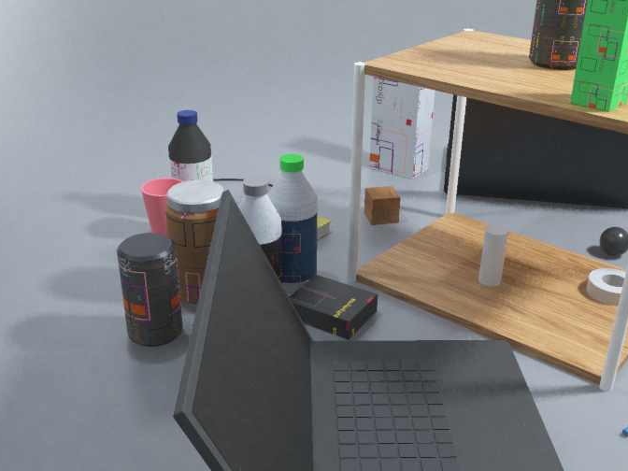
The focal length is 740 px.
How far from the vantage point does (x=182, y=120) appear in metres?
1.109

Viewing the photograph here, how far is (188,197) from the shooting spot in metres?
0.908

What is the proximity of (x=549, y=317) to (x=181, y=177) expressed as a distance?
1.871 ft

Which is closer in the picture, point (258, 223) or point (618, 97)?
point (618, 97)

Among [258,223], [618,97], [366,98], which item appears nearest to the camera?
[618,97]

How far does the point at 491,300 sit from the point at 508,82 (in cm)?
28.7

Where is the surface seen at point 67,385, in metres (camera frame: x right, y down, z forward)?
(-0.270, 0.165, 0.817)

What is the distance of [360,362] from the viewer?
2.745 ft

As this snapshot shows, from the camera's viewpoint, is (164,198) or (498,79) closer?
(498,79)

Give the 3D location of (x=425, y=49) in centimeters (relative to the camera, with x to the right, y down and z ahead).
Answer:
(14.3, -23.9, 95.4)

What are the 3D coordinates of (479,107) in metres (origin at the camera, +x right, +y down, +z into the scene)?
(0.252, -0.194, 1.128)

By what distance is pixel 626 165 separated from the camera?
1165mm

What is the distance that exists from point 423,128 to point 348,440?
0.724 metres

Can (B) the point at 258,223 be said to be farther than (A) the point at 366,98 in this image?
No

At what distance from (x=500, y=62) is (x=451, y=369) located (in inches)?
14.67

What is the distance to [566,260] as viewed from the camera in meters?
1.052

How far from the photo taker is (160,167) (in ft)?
4.508

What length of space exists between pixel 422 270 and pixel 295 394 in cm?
36.2

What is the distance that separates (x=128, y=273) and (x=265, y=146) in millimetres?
688

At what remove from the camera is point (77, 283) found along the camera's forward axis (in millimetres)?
1007

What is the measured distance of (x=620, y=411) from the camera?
78.6cm

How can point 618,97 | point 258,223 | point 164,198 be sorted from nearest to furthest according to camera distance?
point 618,97, point 258,223, point 164,198

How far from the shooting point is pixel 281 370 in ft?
2.324
